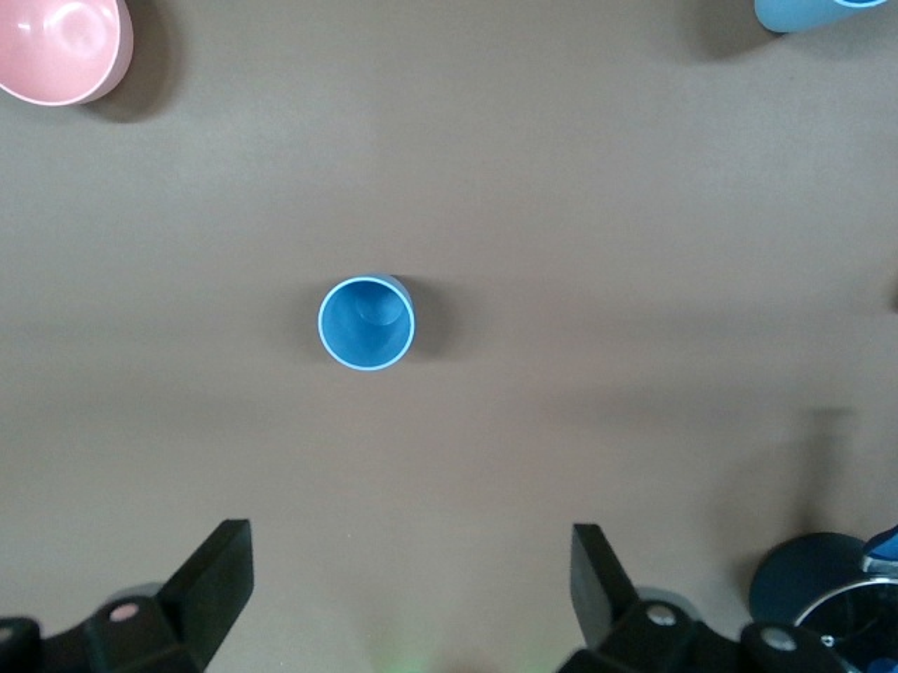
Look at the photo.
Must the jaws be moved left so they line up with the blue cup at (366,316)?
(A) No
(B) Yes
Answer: (B)
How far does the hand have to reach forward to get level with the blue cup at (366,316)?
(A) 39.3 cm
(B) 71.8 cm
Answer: (A)
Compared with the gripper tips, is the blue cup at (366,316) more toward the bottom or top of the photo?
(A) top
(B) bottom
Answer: (A)
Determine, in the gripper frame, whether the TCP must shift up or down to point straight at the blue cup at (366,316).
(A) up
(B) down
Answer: (A)
